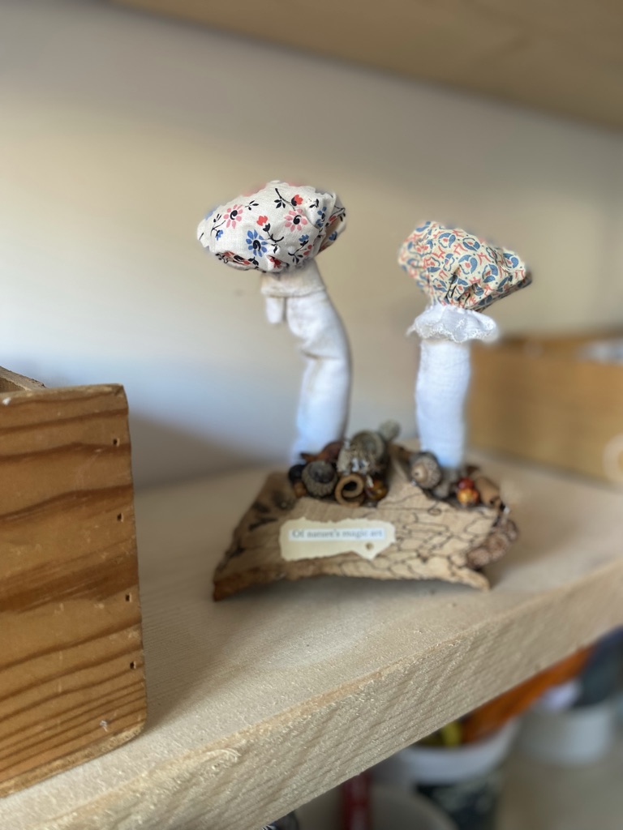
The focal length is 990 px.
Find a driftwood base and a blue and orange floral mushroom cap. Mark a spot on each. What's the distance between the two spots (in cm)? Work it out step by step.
Driftwood base: at (404, 558), depth ≈ 49.1 cm
Blue and orange floral mushroom cap: at (273, 227), depth ≈ 43.0 cm
Gap across the image ≈ 16.5 cm
Depth gap = 49.1 − 43.0 = 6.1 cm
Distance = √(gap across the image² + depth gap²) = √(16.5² + 6.1²) = 17.6 cm
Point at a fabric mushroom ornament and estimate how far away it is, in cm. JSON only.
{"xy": [294, 290], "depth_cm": 47.4}
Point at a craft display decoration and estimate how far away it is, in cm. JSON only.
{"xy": [367, 467], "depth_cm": 48.8}
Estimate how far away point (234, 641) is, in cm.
45.0
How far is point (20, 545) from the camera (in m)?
0.360
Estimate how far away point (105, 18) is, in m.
0.556
